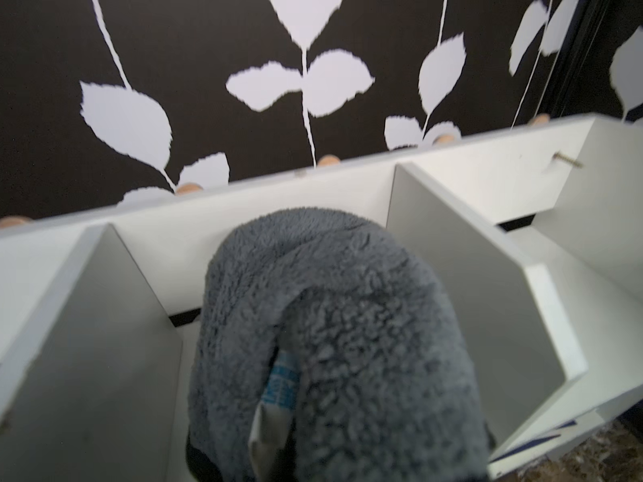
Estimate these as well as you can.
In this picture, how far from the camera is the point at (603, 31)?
The point at (603, 31) appears at a camera distance of 0.416 meters.

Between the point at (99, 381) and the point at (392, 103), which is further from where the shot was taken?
Of the point at (392, 103) and the point at (99, 381), the one with the larger depth is the point at (392, 103).

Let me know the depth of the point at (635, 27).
Measured from the camera, the point at (635, 27) is 0.381 meters away.

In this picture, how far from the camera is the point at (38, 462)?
From where the picture was taken, the point at (38, 462) is about 0.089 meters away.

